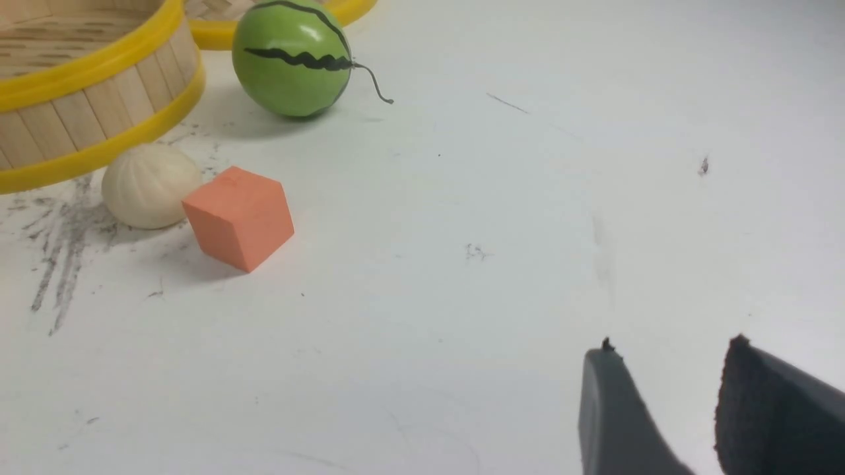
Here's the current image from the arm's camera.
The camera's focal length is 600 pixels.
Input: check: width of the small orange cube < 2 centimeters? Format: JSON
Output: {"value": false}
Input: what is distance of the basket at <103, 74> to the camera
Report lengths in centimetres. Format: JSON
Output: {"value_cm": 36.0}
